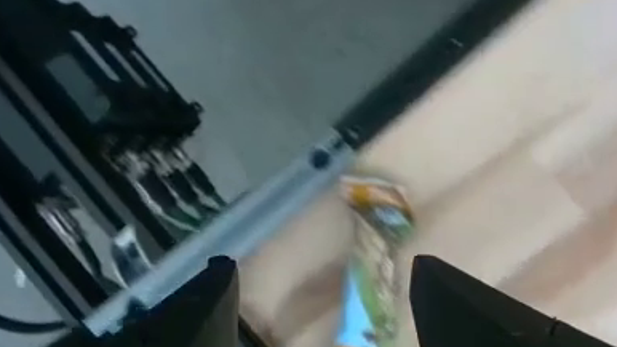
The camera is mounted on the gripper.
The forward offset of the loose bar at (363, 299) from the gripper's fingertips along the tool axis is 0.127 metres.
To be in line with the loose bar at (363, 299), the fingertips should slide 0.027 metres to the right.
